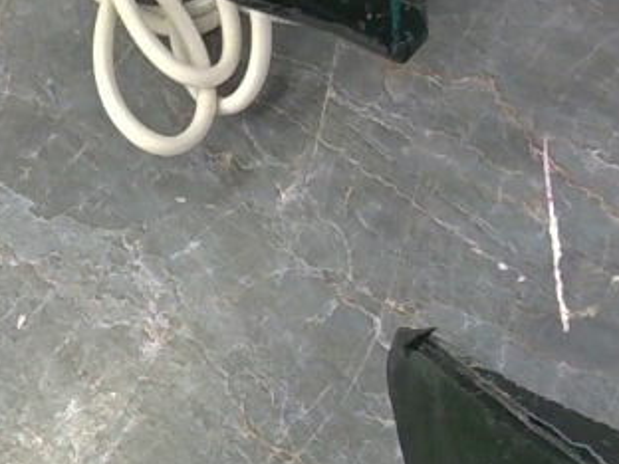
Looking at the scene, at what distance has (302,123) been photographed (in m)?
0.33

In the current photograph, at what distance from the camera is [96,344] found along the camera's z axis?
0.30 meters

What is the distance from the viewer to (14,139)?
1.104 feet

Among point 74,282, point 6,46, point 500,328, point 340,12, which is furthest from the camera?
point 6,46

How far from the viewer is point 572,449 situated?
98mm

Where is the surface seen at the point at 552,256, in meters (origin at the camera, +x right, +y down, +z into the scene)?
(0.077, 0.008, 0.297)

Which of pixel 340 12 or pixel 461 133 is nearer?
pixel 340 12

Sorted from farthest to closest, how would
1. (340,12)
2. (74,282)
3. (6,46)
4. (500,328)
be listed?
1. (6,46)
2. (74,282)
3. (500,328)
4. (340,12)

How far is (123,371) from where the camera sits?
29.5 centimetres

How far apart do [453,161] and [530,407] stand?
207 mm

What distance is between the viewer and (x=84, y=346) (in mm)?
300

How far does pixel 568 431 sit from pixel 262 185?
0.728 feet

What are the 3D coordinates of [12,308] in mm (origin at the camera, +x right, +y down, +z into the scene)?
(-111, 29, 308)

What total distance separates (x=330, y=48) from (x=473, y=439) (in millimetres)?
241

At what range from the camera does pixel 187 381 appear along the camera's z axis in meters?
0.29

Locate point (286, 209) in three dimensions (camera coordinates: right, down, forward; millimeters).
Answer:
(-9, -8, 313)

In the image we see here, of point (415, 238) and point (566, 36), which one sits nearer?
point (415, 238)

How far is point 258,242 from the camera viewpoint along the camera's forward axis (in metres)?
0.31

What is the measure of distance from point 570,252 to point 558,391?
46 millimetres

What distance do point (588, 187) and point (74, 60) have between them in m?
0.20

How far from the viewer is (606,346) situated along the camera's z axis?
0.934ft

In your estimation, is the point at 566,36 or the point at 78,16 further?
the point at 78,16

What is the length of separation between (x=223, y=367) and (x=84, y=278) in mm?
64
